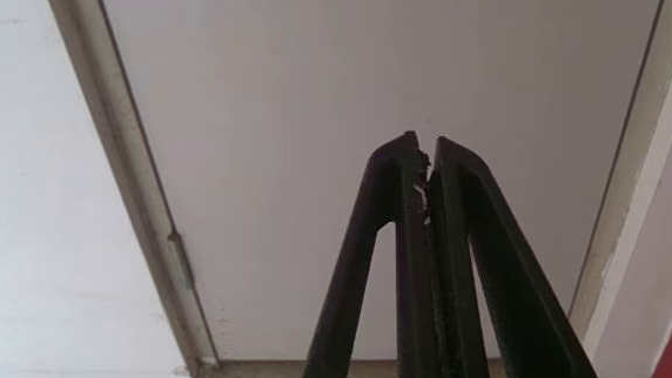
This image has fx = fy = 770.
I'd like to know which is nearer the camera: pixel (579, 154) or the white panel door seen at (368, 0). the white panel door seen at (368, 0)
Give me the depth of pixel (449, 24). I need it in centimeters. approximately 70.7 cm
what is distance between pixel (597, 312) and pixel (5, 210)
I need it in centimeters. approximately 75.0 cm
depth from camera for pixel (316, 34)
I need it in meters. approximately 0.720 m
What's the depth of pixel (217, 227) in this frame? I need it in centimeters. approximately 93.1 cm
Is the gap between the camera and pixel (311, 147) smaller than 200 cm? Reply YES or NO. YES
